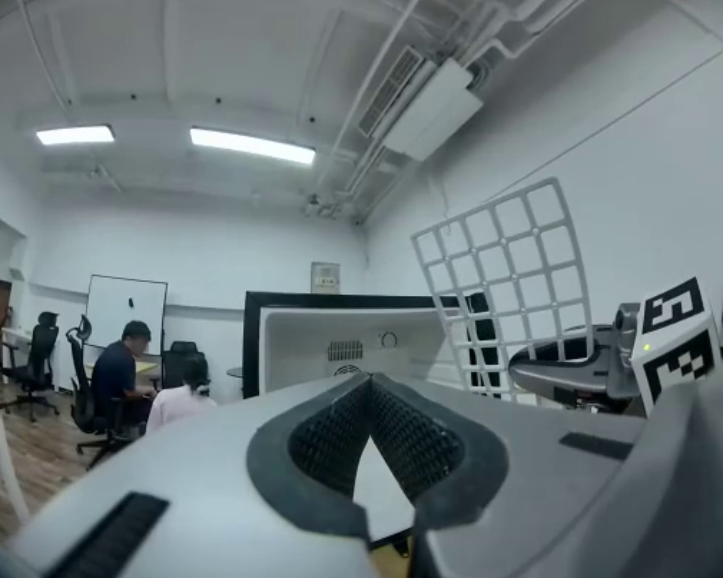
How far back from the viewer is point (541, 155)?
1.131 meters

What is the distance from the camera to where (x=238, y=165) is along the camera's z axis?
242.1cm

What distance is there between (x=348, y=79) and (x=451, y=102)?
41.31 inches

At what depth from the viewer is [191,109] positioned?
5.001 ft

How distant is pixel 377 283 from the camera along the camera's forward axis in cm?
323.2

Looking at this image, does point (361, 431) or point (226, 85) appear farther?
point (226, 85)

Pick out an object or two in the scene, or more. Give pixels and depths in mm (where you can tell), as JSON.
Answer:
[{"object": "grid", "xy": [507, 275]}, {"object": "fridge", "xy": [334, 342], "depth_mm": 520}]

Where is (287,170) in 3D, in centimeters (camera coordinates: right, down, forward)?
(-104.6, -162.3, 265.2)

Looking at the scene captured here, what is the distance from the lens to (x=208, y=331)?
8.197 ft

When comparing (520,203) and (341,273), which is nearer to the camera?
(520,203)

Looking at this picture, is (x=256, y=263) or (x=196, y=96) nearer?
(x=196, y=96)

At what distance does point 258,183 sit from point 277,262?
1161 mm

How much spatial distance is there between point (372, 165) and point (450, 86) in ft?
4.446

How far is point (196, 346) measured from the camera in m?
2.400

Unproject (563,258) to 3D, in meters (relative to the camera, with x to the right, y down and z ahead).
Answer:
(1.328, -0.172, 1.100)

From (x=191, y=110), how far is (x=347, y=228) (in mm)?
2767

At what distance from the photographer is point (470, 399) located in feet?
0.262

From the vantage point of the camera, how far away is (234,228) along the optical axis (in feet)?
9.137
